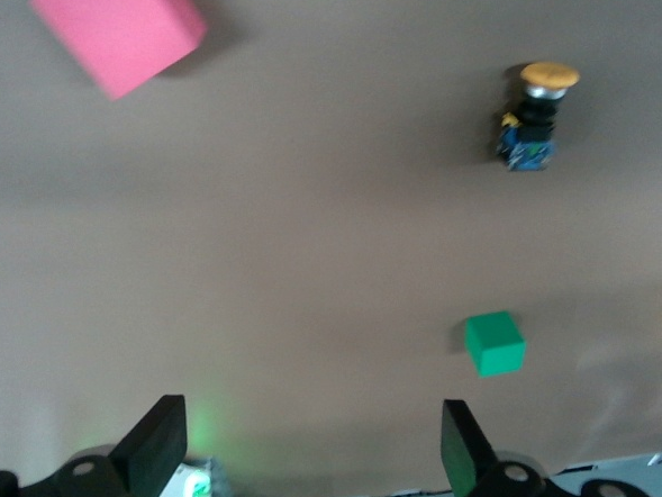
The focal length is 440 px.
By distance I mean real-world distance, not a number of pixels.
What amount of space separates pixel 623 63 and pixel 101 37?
374mm

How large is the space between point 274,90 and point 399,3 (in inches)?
4.16

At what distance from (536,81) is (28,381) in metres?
0.581

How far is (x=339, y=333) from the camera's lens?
49.3 cm

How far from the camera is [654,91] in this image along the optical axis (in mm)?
359

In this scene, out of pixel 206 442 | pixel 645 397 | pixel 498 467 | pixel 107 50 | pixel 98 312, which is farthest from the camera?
pixel 645 397

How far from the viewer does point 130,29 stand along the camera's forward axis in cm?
24.1

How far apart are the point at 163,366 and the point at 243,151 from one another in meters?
0.281

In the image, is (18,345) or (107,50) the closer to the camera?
(107,50)

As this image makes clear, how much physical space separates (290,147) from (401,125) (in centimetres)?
9.2

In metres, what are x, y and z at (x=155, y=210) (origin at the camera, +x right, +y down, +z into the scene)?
(-0.149, -0.032, 0.375)

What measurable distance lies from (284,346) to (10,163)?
0.306 meters

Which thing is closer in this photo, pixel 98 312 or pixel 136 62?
pixel 136 62

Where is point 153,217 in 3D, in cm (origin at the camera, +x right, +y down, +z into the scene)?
(-15.3, -2.7, 37.9)

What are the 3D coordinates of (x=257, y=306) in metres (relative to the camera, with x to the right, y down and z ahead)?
(-0.076, 0.060, 0.455)

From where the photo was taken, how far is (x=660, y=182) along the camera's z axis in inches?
16.35

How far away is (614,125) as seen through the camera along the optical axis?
374 mm

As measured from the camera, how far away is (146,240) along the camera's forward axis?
0.392 m

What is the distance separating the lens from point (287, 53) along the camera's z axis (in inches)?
12.25

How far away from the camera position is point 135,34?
0.796ft

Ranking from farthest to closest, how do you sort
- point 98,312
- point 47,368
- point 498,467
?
point 47,368
point 98,312
point 498,467

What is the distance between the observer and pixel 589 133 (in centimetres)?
37.6

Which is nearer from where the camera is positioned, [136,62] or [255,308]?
[136,62]
